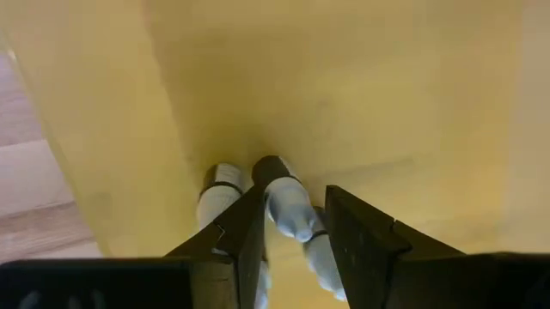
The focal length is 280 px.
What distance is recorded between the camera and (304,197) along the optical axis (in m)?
0.107

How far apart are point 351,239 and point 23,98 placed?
0.455ft

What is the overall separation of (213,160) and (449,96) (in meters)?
0.119

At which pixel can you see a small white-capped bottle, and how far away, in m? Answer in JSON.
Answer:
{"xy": [285, 204], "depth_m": 0.103}

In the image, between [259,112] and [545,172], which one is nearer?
[259,112]

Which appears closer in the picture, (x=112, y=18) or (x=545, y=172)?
(x=112, y=18)

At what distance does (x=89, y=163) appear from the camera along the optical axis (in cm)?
12.6

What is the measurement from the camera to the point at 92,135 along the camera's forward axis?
0.400 ft

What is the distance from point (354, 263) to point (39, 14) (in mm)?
143

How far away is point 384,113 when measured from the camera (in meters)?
0.135

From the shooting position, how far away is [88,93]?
117mm

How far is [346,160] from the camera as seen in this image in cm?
14.1

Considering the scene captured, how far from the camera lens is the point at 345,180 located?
0.144 meters

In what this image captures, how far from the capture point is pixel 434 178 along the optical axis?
0.151 meters

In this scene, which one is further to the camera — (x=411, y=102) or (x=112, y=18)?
(x=411, y=102)

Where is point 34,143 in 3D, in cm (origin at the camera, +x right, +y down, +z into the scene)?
(-10.4, -0.4, 12.0)

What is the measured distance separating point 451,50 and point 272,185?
106mm

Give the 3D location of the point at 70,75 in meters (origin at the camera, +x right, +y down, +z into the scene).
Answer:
(-0.083, -0.032, 0.114)
